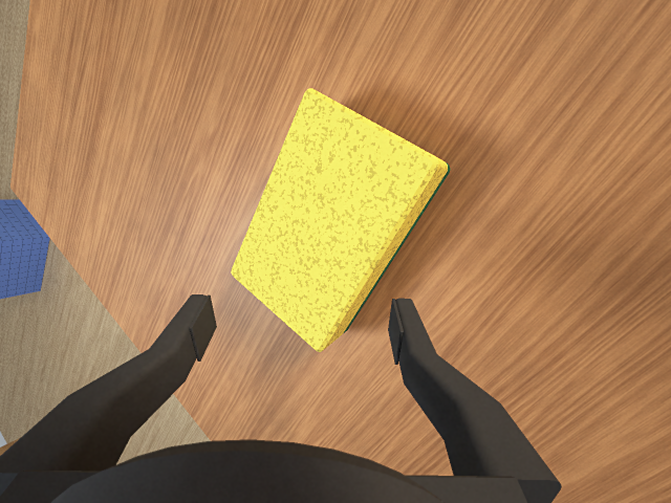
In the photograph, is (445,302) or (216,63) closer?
(445,302)

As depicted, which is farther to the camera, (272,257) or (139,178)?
(139,178)

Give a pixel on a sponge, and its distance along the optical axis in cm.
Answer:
(332, 217), 14.9 cm

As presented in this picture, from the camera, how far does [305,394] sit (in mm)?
215

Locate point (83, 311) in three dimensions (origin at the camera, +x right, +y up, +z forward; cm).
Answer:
(-167.8, -40.1, 213.4)

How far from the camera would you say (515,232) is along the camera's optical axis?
14.3 cm

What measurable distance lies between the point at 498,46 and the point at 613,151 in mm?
63

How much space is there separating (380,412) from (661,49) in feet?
0.670

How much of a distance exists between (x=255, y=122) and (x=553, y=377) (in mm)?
211

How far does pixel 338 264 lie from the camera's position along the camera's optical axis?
15.2cm

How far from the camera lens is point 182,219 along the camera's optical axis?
24.7 cm

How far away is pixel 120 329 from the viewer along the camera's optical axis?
1.948 m

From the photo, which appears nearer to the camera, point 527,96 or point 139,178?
point 527,96

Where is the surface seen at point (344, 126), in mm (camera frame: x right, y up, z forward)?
(4, 55, 140)

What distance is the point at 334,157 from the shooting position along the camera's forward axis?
144mm

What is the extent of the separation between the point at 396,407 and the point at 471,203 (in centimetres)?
12.0

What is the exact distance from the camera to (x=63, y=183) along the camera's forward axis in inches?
12.79

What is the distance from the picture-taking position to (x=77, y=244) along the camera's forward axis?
1.082 ft
